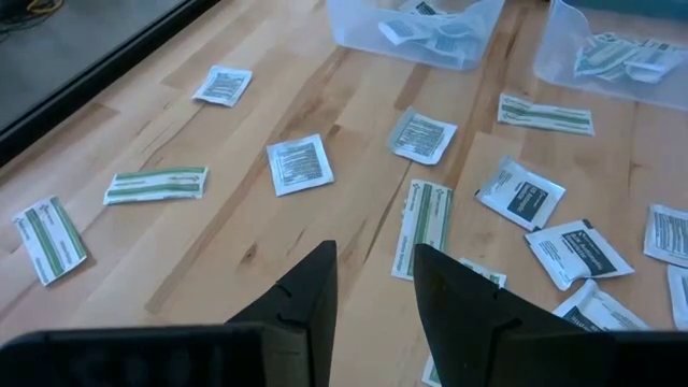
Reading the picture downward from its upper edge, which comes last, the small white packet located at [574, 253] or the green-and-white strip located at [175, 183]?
the small white packet

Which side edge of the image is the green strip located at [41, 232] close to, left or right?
left

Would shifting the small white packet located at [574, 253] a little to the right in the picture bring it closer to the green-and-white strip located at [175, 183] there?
no

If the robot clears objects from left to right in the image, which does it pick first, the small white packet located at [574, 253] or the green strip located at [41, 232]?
the green strip

